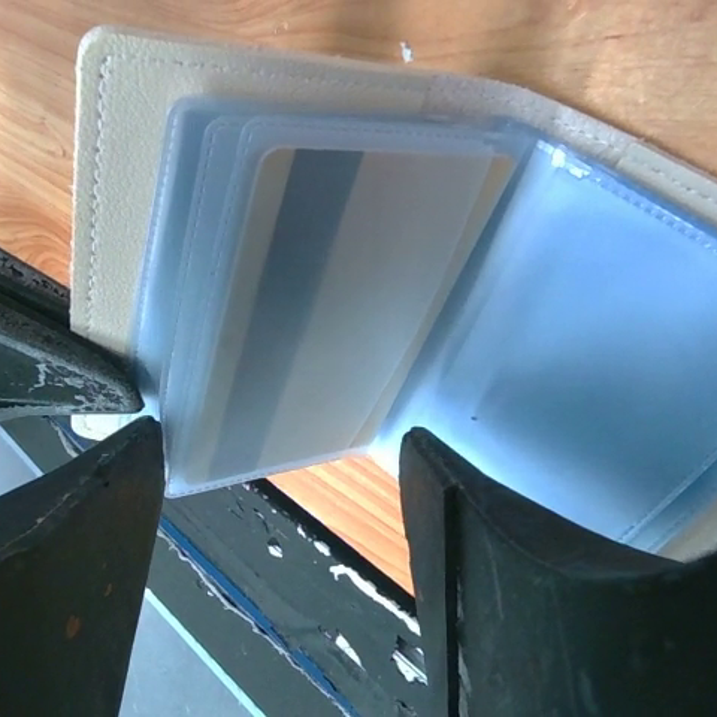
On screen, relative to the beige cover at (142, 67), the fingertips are lower.
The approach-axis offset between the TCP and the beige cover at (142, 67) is 1 cm.
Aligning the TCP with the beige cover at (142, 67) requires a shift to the left.
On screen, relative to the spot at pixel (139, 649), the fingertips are higher.
